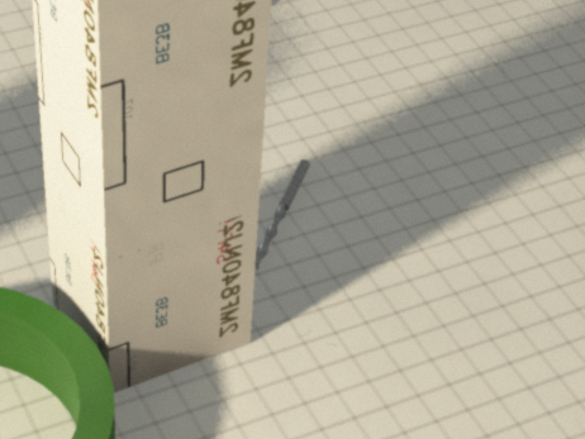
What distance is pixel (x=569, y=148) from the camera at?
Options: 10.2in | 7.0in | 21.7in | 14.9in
21.7in
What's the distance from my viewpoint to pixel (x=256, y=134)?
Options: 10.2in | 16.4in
16.4in
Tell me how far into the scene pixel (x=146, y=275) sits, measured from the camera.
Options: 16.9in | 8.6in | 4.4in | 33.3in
16.9in
